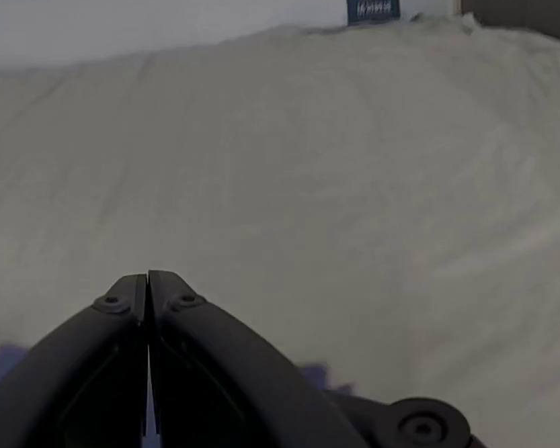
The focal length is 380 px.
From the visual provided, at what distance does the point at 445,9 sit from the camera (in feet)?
3.511

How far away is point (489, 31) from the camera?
743mm

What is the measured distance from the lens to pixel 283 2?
99.8cm

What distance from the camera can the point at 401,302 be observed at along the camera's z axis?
0.990ft

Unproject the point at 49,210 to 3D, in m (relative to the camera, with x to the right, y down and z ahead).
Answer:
(-0.254, -0.004, 0.377)

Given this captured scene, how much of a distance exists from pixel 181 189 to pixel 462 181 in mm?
312

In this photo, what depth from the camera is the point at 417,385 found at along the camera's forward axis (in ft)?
0.819

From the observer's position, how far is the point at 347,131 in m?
0.495

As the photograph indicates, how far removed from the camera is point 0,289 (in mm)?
287

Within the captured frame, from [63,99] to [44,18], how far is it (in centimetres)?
54.4

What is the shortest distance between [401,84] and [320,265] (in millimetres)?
399

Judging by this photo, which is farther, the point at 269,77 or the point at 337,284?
the point at 269,77

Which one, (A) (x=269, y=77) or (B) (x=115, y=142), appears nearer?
(B) (x=115, y=142)

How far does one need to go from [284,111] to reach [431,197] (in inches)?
10.40

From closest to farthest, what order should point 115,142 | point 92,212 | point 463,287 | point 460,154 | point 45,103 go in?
point 463,287, point 92,212, point 460,154, point 115,142, point 45,103

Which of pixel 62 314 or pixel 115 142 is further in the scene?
pixel 115 142

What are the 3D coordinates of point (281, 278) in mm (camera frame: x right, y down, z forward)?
(2, 45, 324)

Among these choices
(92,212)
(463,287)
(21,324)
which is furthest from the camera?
(92,212)

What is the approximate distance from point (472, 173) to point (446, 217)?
3.30 inches

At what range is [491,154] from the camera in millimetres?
431

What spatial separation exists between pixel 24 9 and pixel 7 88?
0.380m

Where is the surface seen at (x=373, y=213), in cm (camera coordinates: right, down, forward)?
(9.2, -0.6, 37.8)

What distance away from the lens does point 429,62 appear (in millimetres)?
661
